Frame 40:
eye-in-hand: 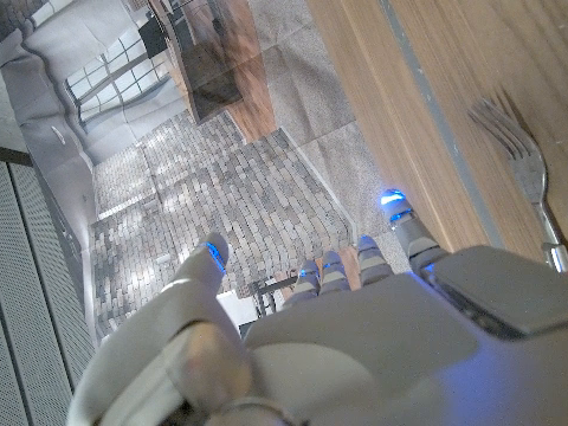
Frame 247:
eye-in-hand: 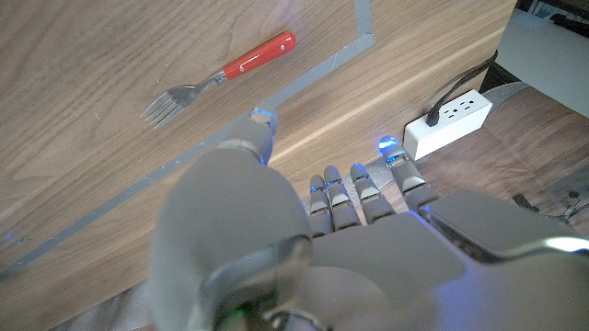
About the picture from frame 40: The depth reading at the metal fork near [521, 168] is 18.7 cm.
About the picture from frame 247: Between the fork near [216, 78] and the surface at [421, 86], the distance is 33.2 cm.
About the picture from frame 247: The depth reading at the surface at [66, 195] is 30.1 cm.
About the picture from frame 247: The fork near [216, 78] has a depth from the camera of 23.4 cm.
